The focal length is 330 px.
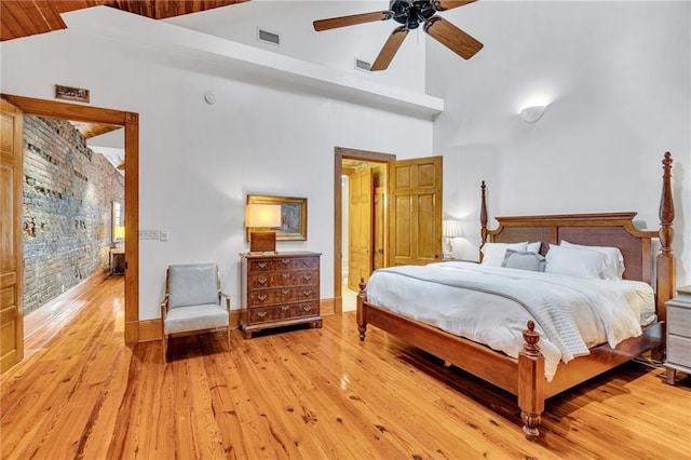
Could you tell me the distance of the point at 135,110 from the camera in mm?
3518

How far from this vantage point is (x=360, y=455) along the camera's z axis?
183 centimetres

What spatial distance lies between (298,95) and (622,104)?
3.67m

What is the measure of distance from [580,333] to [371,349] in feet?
6.08

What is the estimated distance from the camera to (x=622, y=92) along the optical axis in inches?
134

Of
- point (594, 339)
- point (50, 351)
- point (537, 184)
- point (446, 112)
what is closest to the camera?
point (594, 339)

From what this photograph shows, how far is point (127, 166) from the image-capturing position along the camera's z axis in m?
3.47

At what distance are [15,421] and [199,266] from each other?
1853mm

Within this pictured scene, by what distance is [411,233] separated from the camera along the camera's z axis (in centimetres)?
496

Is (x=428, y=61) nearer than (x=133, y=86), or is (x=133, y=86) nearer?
(x=133, y=86)

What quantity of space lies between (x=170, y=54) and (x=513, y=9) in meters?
4.42

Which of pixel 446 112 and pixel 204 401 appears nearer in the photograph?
pixel 204 401

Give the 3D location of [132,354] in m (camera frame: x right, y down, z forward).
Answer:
(-2.08, 1.22, 3.22)

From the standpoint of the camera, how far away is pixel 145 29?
329cm

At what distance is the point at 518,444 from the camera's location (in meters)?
1.92

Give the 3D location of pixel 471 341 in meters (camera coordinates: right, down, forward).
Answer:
(0.92, 0.82, 2.41)

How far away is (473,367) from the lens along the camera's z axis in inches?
93.6

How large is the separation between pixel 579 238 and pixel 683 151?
1146 mm

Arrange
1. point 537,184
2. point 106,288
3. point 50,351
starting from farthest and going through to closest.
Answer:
point 106,288 → point 537,184 → point 50,351

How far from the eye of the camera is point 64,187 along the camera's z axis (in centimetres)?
546

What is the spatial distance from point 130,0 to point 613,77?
495 cm

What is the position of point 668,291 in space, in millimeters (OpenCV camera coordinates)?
(2910, 549, 2973)
